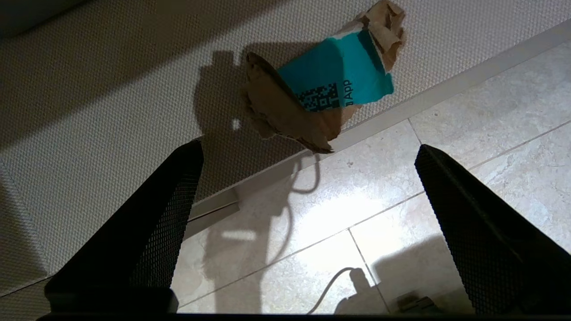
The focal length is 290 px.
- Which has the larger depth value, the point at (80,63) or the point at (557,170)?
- The more distant is the point at (557,170).
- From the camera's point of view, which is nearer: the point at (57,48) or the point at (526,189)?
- The point at (57,48), by the look of it.
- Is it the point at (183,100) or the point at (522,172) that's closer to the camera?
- The point at (183,100) is the nearer one.
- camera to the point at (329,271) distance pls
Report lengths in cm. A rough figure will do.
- The camera is 56 centimeters from the point at (329,271).
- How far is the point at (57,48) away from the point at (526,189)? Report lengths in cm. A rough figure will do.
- Just about 70 centimeters.
